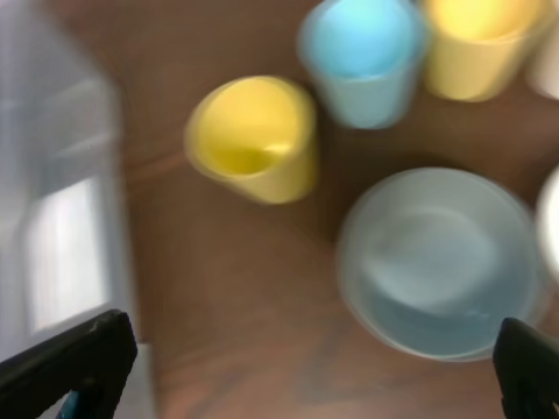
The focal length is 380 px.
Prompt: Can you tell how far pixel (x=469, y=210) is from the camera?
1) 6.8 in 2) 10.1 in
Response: 2) 10.1 in

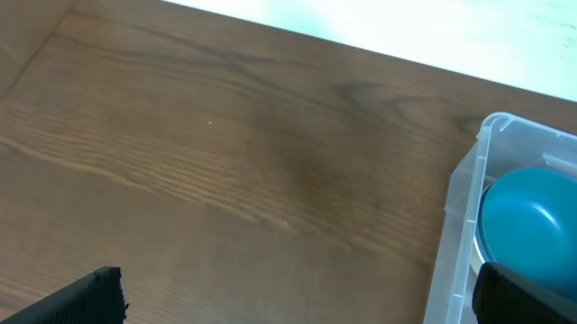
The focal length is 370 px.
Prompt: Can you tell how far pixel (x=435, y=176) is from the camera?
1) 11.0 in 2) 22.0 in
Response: 2) 22.0 in

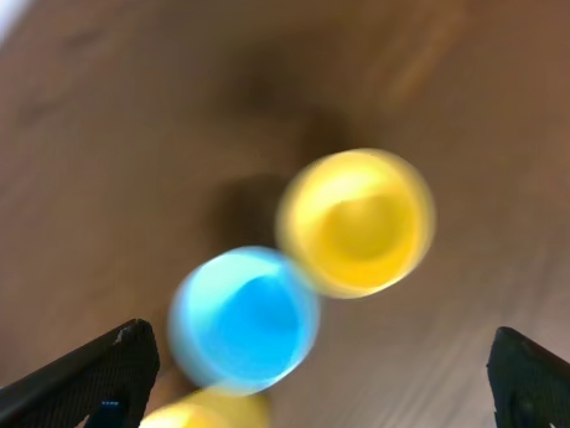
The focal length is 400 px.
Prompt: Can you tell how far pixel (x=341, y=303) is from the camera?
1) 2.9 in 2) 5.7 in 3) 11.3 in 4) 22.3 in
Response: 3) 11.3 in

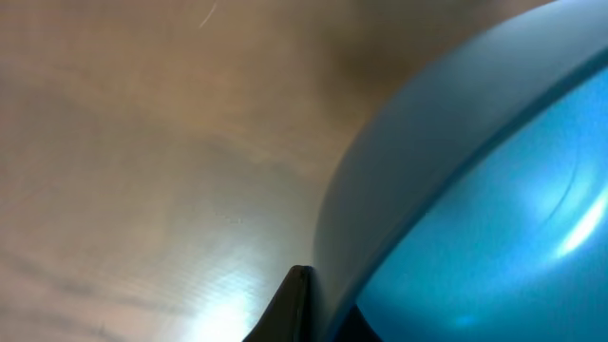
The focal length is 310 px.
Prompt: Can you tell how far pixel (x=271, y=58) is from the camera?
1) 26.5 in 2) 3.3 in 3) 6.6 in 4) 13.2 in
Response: 4) 13.2 in

